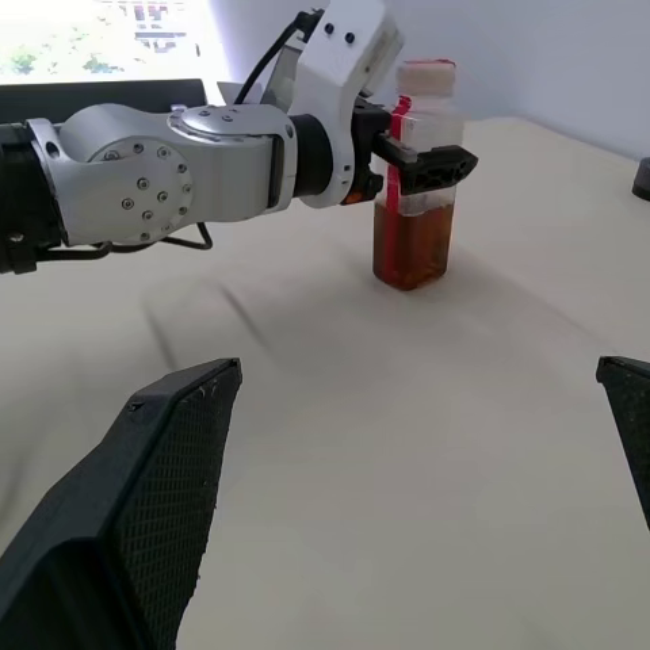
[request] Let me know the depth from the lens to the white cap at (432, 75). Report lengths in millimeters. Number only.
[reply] 333
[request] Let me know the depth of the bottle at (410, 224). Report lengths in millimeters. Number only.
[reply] 370
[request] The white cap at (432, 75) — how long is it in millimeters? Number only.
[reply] 38
